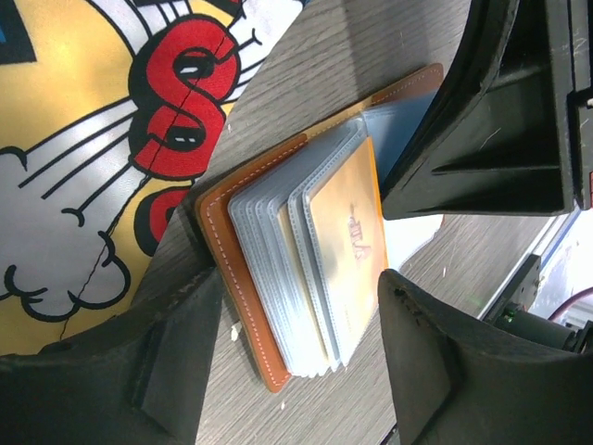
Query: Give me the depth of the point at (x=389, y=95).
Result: About 192 millimetres
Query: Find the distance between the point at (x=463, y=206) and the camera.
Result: About 179 millimetres
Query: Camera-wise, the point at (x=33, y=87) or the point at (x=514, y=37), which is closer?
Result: The point at (x=33, y=87)
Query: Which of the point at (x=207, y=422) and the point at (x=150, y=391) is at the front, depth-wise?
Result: The point at (x=150, y=391)
